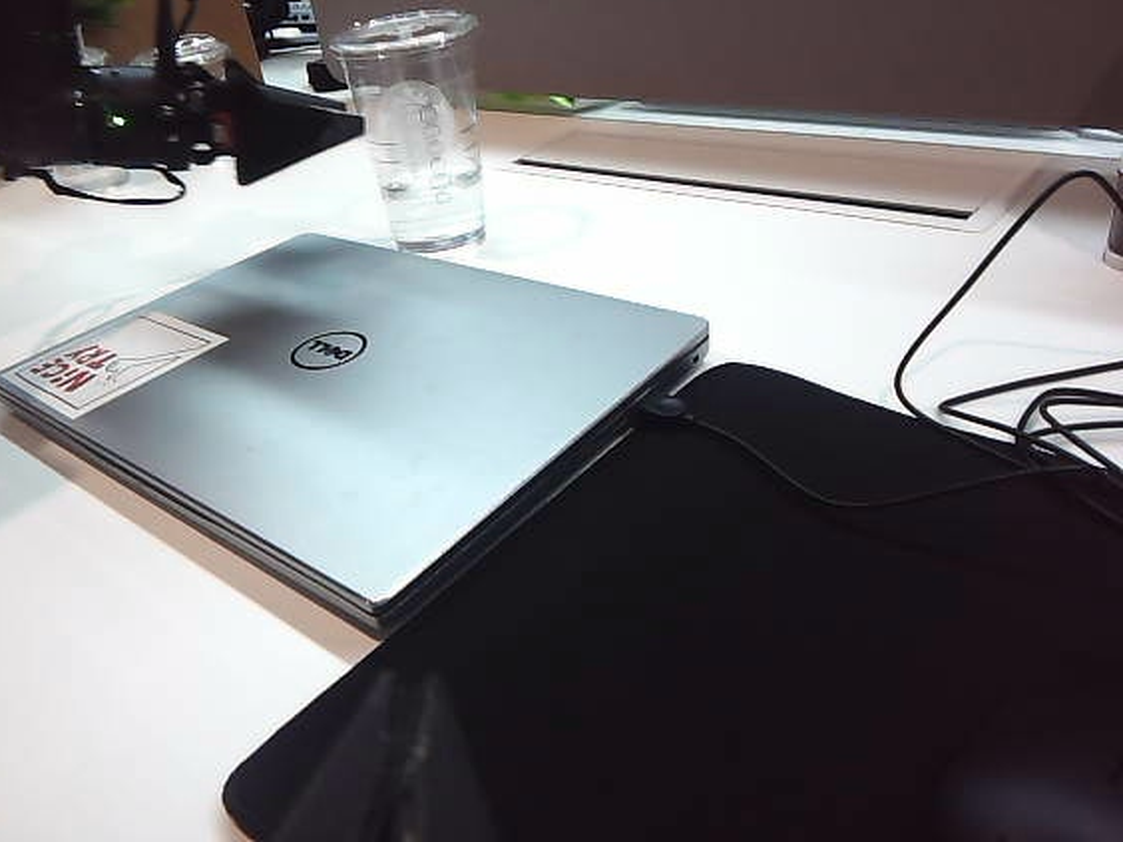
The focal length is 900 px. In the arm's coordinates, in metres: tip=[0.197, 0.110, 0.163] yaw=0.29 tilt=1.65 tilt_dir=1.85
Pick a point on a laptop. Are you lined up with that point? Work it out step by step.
Laptop: at (369, 415)
Going straight down, the gripper lands: below the image
Error right in the image: about -0.068 m
Error up in the image: about 0.289 m
Image right, in the arm's axes = (cos(yaw), sin(yaw)) = (cos(0.29), sin(0.29)) = (0.958, 0.286)
Image up, in the arm's axes = (-sin(yaw), cos(yaw)) = (-0.286, 0.958)
Move = error right * image right + error up * image up = -0.068 * (0.958, 0.286) + 0.289 * (-0.286, 0.958) = (-0.148, 0.257) m
Target = tip + move = (0.197, 0.110) + (-0.148, 0.257) = (0.049, 0.367) m
Distance to move = sqrt((-0.148)^2 + 0.257^2) = 0.297 m
Lined up (within 0.02 m)? 0.297 >= 0.02, so no
